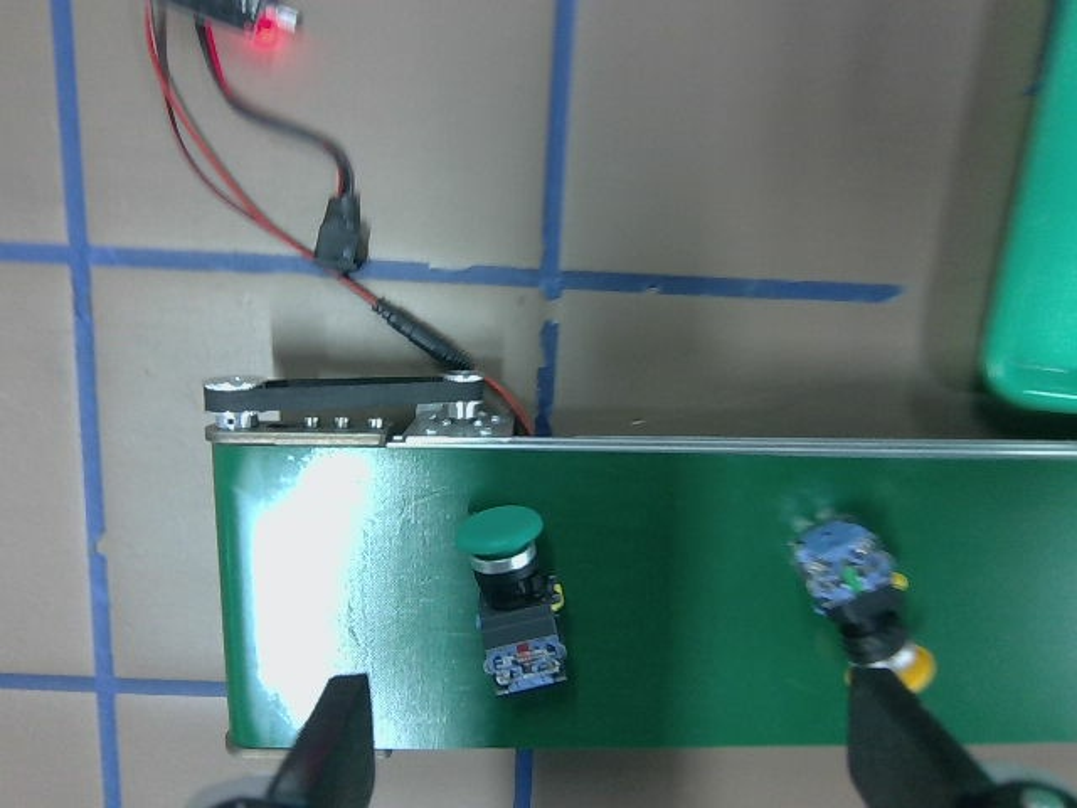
[INFO] object width the green-capped button at pixel (498, 531) (centimetres): 2
[INFO] range to the green-capped button at pixel (498, 531) (centimetres): 35
